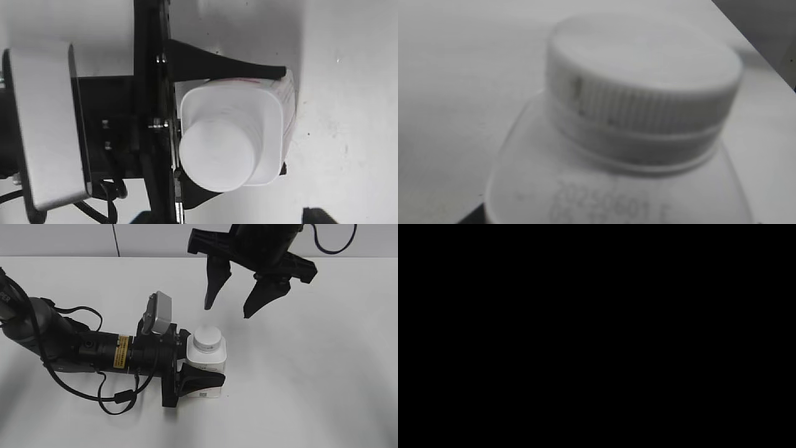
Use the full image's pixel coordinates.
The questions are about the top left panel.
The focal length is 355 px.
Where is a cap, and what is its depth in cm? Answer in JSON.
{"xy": [217, 154], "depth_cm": 16.8}
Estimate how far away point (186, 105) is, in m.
0.20
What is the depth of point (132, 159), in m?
0.21
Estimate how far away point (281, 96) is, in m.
0.20
